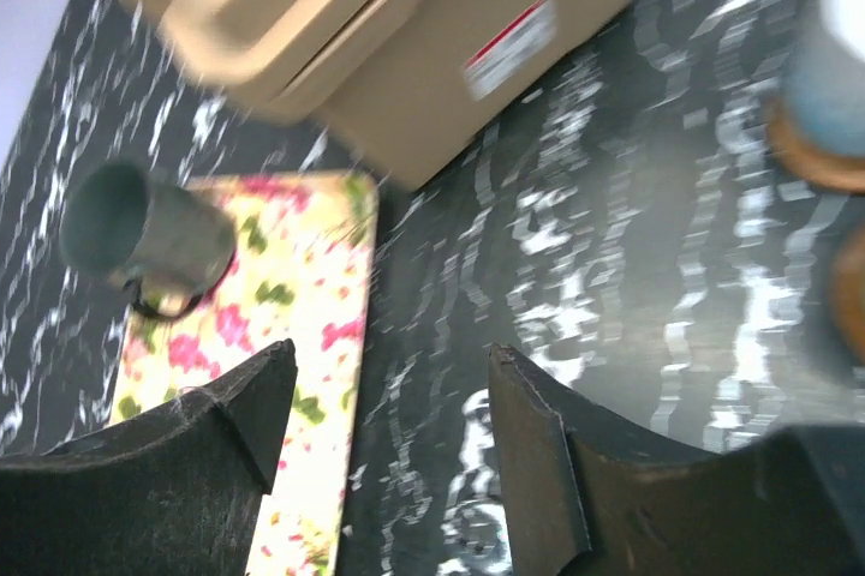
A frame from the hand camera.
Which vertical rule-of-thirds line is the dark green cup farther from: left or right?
Right.
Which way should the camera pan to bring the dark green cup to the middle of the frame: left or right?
Left.
